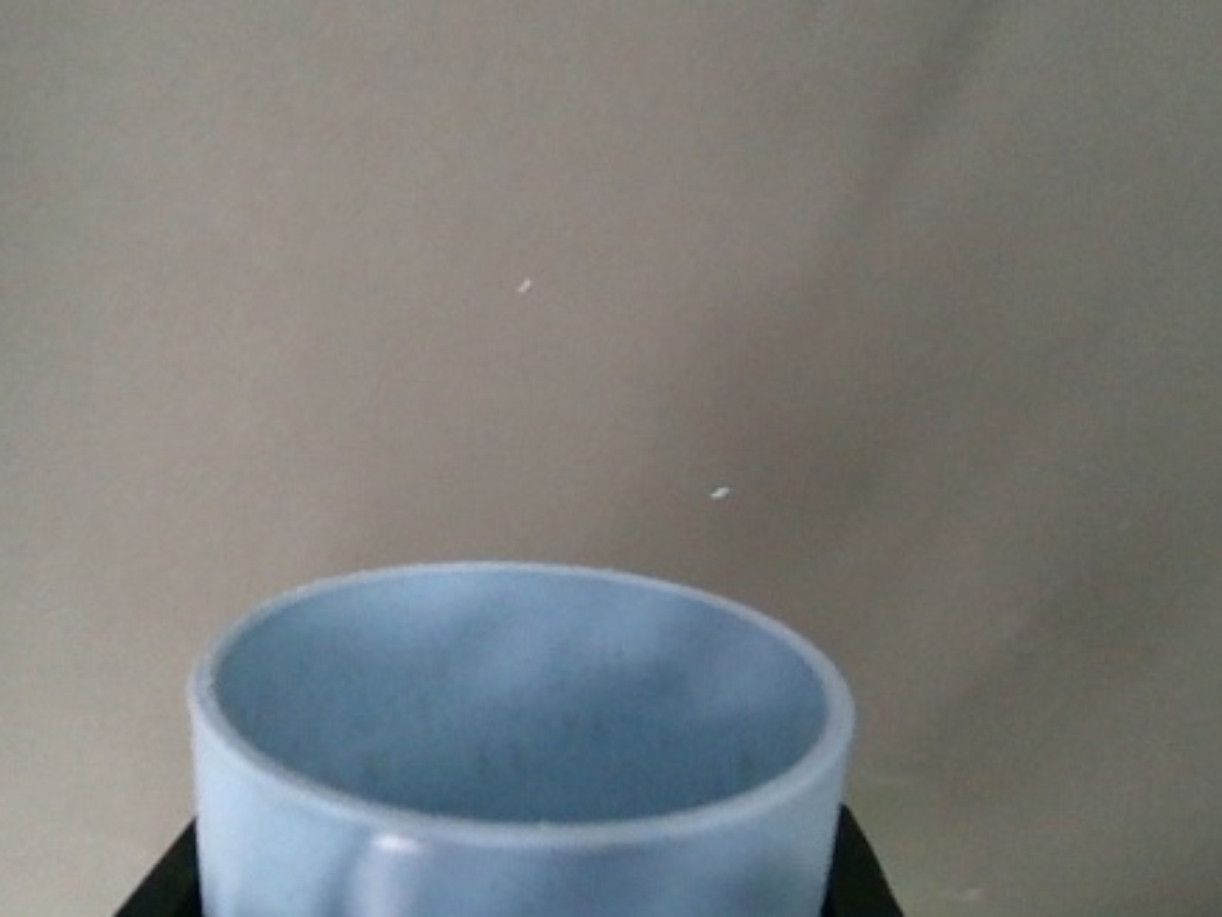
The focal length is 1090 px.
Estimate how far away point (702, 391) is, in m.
0.560
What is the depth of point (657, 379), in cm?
55.7
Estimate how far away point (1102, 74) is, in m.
0.453
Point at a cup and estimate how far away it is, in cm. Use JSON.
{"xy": [489, 893], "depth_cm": 10.6}
